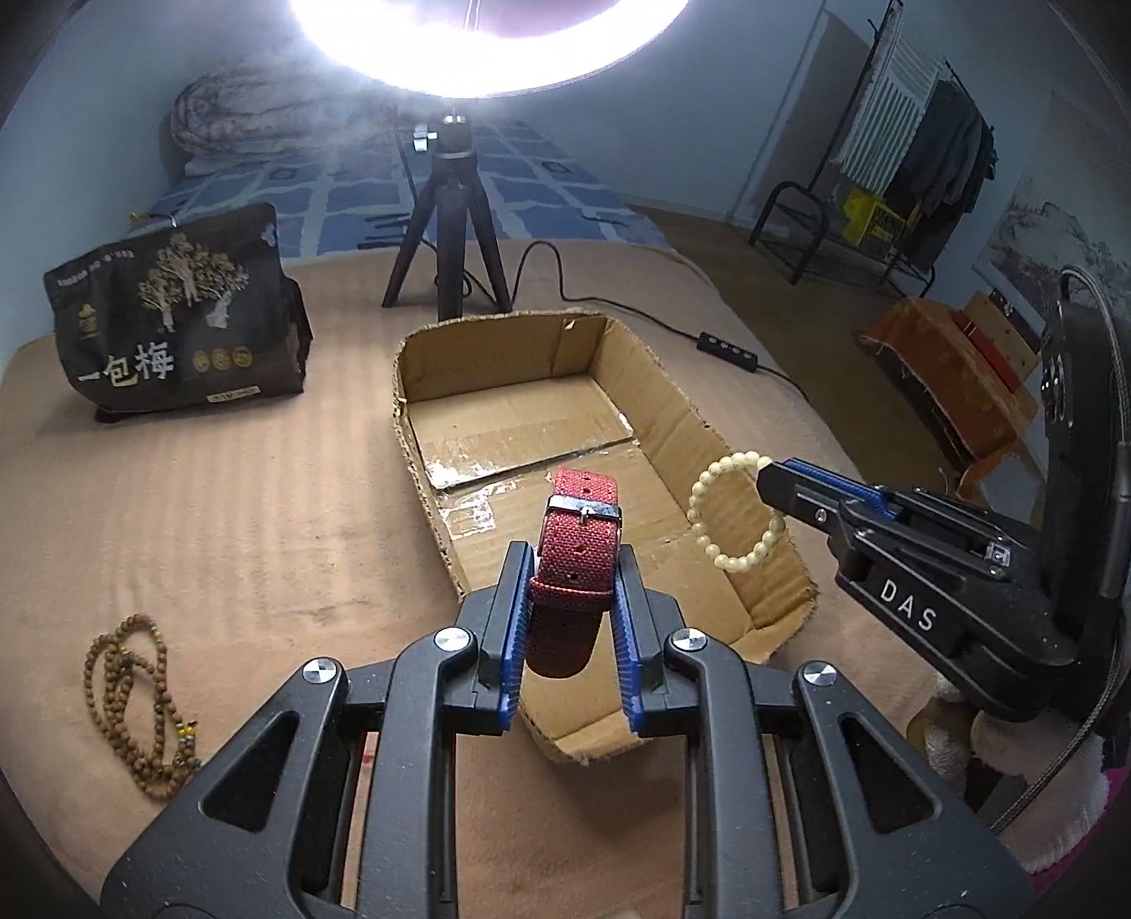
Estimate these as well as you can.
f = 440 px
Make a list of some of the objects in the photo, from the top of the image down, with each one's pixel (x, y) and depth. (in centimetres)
1. black tripod: [454, 189]; 25.3 cm
2. clothes rack: [816, 221]; 147.7 cm
3. cardboard box: [487, 409]; 31.0 cm

